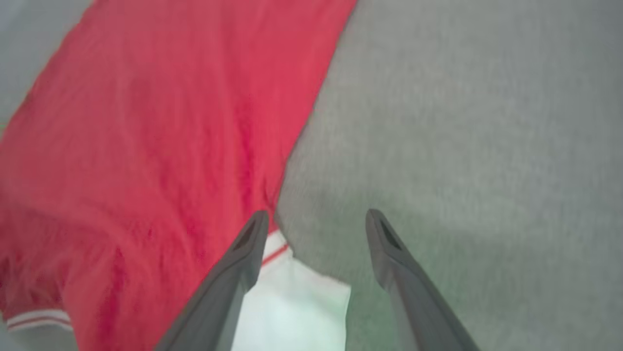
Measured from the camera, the closer of pixel (51, 38) and pixel (211, 219) is pixel (211, 219).
Of pixel (368, 289) and pixel (203, 126), the one farther from the camera is pixel (203, 126).
A straight line from pixel (211, 219) to pixel (51, 38) would be 35 cm long.
Of pixel (298, 333) and pixel (395, 48), the camera is closer to pixel (298, 333).
The segment joining pixel (298, 333) and pixel (203, 126) has a length of 16 cm.
Pixel (367, 158) sits 16 cm from the camera.
From pixel (395, 48) to pixel (368, 289) it is 17 cm.
